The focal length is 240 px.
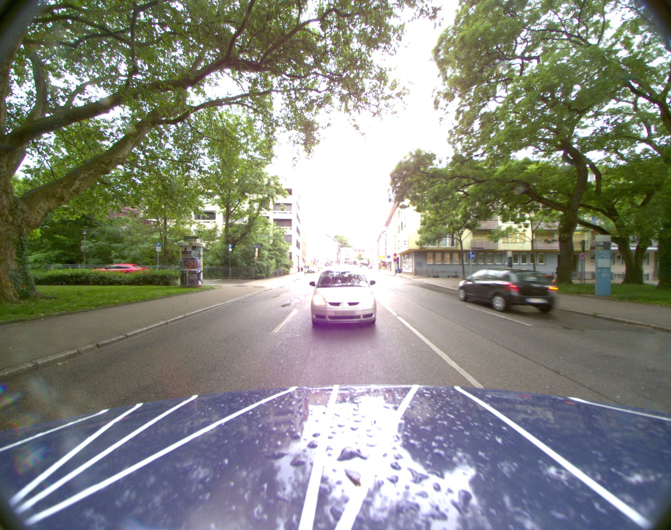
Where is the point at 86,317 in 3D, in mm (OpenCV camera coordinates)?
(-7602, 1524, 7151)

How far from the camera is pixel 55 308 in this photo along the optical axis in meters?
7.23

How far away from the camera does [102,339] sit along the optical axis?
17.5ft

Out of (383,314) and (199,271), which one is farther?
(199,271)

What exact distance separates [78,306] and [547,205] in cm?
2333

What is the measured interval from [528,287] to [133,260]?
31659 millimetres

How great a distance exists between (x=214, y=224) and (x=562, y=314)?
42910 mm

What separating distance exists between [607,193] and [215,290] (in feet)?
84.0

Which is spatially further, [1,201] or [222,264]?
[222,264]

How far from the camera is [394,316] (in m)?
7.59

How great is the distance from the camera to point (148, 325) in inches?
261

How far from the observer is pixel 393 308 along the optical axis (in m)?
8.86

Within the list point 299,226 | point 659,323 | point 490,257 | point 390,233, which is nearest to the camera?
point 659,323

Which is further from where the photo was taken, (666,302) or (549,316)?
(666,302)

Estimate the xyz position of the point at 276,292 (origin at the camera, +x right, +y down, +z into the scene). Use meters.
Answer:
(-3.92, 1.61, 15.23)

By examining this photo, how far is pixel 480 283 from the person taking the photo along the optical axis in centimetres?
932

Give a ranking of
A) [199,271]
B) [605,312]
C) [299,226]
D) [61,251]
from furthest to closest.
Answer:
[299,226] > [61,251] > [199,271] > [605,312]

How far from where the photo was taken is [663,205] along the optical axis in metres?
10.6

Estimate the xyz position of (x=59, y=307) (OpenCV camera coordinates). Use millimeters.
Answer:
(-8681, 1243, 7378)

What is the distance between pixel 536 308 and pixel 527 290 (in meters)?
0.56

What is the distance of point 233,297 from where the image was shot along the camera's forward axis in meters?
12.2

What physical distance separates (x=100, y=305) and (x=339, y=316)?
28.8 ft

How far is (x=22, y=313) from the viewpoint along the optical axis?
646cm
